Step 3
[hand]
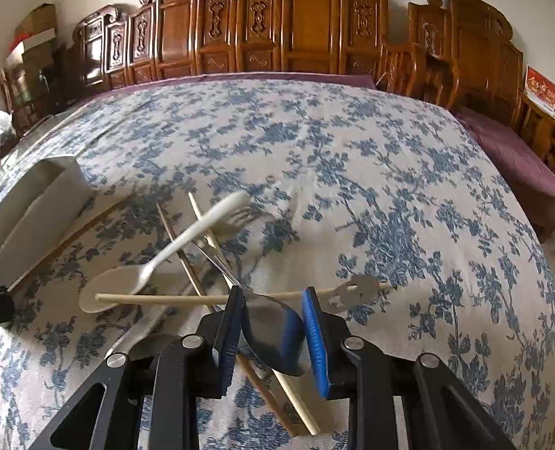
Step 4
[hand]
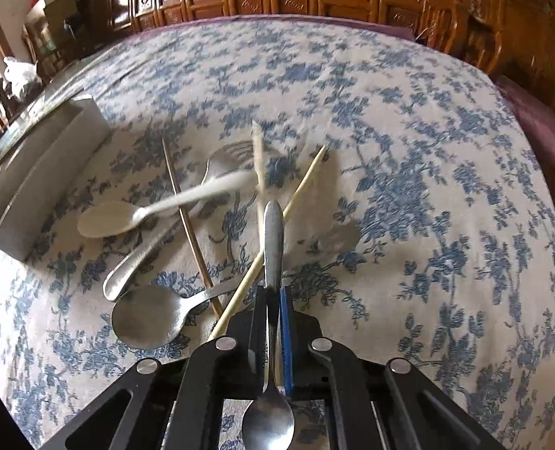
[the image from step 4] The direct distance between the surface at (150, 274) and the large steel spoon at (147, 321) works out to 4 centimeters.
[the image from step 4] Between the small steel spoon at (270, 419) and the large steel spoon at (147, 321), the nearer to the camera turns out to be the small steel spoon.
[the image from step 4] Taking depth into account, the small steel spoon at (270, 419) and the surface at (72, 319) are 16 centimeters apart.
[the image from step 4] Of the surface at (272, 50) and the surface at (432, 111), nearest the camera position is the surface at (432, 111).
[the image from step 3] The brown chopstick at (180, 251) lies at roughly 18 centimeters from the camera.
